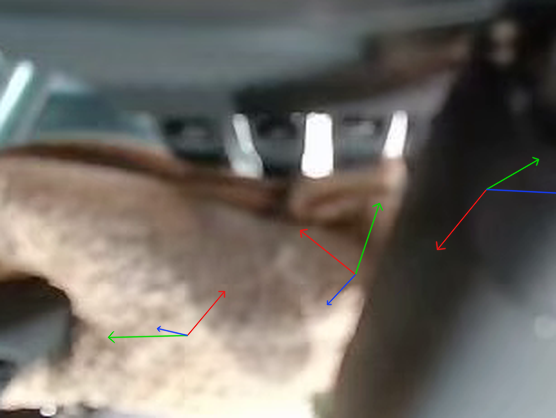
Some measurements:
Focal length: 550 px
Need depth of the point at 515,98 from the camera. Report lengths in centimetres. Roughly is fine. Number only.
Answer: 5
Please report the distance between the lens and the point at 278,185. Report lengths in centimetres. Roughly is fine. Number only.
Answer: 15
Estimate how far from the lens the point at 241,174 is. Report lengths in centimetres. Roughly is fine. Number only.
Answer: 15
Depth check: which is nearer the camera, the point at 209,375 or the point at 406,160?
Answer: point at 406,160
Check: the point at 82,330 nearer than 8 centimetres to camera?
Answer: No.
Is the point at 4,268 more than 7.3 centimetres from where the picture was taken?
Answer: Yes.
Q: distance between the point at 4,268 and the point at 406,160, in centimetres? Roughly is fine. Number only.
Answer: 12
